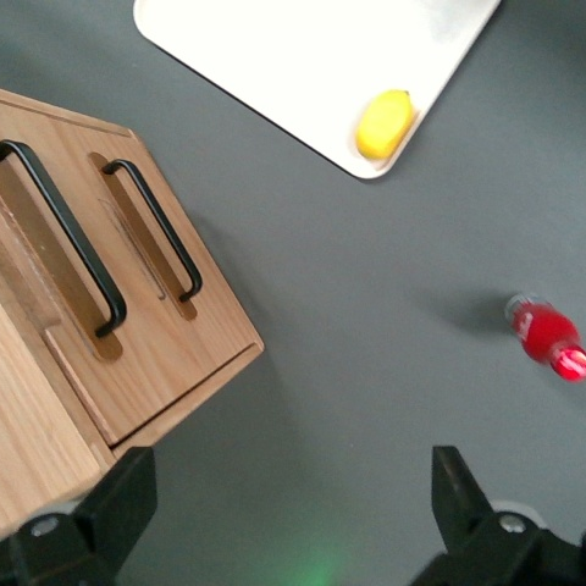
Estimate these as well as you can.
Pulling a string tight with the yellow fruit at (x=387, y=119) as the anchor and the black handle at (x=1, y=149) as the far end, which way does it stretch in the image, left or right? left
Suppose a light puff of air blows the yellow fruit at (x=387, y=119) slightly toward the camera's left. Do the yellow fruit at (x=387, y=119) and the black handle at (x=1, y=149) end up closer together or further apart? closer together
